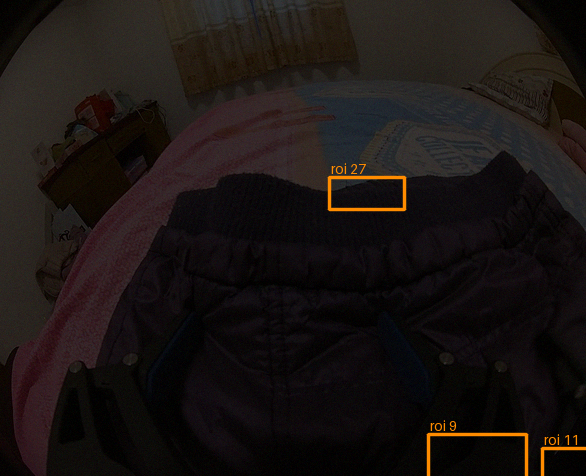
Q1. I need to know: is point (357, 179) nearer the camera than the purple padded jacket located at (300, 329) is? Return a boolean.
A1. False

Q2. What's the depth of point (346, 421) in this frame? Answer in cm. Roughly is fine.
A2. 7cm

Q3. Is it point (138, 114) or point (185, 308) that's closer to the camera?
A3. Point (185, 308)

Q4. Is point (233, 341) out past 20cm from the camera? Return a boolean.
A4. False

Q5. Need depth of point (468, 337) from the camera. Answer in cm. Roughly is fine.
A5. 8cm

